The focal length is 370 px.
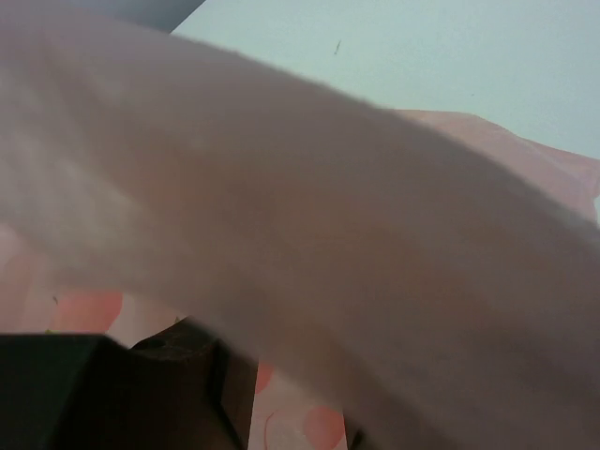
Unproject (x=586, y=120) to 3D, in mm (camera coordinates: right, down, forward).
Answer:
(193, -69, 243)

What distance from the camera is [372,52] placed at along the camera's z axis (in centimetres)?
31.7

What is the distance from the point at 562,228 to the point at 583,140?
0.454 feet

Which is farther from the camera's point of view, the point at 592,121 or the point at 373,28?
the point at 373,28

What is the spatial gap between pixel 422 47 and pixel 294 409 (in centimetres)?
29.2

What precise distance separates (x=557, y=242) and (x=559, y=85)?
0.156m

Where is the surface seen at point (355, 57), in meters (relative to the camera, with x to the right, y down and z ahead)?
(0.052, -0.144, 0.320)

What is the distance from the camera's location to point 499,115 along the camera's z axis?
0.860ft

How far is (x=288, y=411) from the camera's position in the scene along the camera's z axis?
22.5 centimetres

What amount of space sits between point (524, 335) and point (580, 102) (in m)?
0.190

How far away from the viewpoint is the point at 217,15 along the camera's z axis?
39.8 cm

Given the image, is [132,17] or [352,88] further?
[132,17]

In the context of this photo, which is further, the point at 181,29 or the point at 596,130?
the point at 181,29

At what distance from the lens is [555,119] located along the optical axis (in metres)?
0.249

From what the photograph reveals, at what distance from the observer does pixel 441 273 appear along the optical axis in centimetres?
34.8

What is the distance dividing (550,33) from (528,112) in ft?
0.240

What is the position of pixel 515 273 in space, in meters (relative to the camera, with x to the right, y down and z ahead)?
(0.202, 0.046, 0.338)

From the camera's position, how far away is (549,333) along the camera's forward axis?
12.24 inches

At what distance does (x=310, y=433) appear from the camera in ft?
0.710

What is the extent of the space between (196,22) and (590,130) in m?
0.379

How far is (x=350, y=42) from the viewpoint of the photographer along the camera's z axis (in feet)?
1.078
